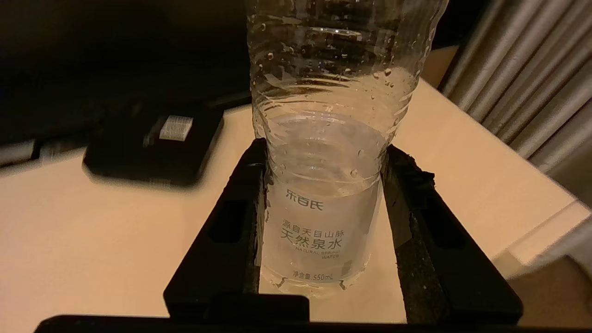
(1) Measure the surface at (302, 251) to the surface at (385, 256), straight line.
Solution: 13.2 cm.
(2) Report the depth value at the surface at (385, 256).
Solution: 24.1 cm.
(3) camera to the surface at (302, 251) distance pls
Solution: 13.4 cm.
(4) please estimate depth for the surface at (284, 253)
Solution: 13.9 cm.
